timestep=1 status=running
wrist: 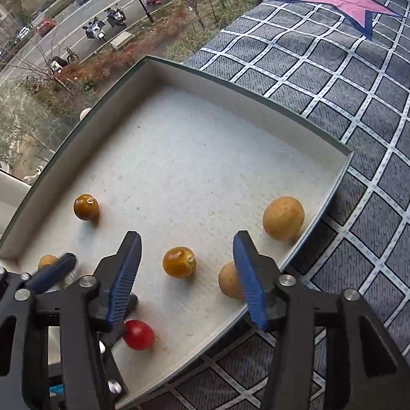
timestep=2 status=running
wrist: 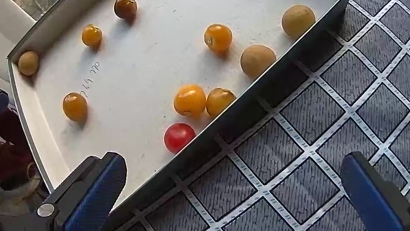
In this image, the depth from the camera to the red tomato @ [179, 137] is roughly 16.5 centimetres.
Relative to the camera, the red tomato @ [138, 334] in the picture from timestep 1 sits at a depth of 12.7 centimetres.
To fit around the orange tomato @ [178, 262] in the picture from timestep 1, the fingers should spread 2.2 centimetres.
